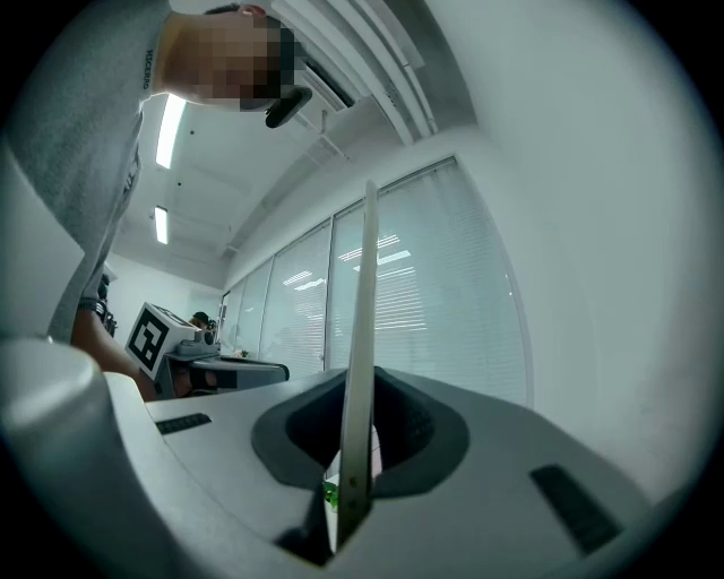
### Say the depth of point (300,355). A rough figure will do.
around 1.2 m

### So is point (226,154) further from the camera than 4 m, would you say? (Y/N)
N

### I want to know how far point (261,313) is from the camera. A rough figure will do.
around 1.8 m

### between point (283,318) and point (256,234) which is further from camera
point (256,234)

### Note to self: check how much farther point (253,285) is from the camera than point (462,371). A rough figure will do.
around 1.6 m

